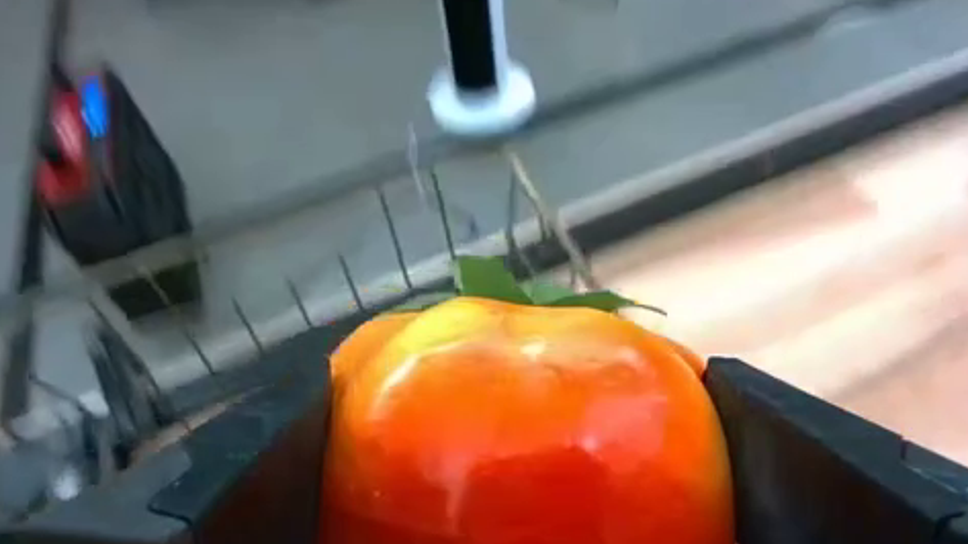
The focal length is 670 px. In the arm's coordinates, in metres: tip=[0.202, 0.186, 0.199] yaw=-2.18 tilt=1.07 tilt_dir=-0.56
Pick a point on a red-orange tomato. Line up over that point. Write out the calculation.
Red-orange tomato: at (529, 477)
Going straight down, the gripper lands at: (521, 385)
Gap right in the image ≈ 0.000 m
Gap up in the image ≈ -0.021 m
Image right, in the arm's axes = (cos(yaw), sin(yaw)) = (cos(-2.18), sin(-2.18)) = (-0.572, -0.820)
Image up, in the arm's axes = (-sin(yaw), cos(yaw)) = (0.820, -0.572)
Move = gap right · image right + gap up · image up = 0.000 · (-0.572, -0.820) + (-0.021) · (0.820, -0.572) = (-0.017, 0.012) m
Target = tip + move = (0.202, 0.186) + (-0.017, 0.012) = (0.185, 0.198) m
Length of the move = √((-0.017)² + 0.012²) = 0.021 m
Lined up before the move (within 0.02 m)? 0.021 ≥ 0.02, so no
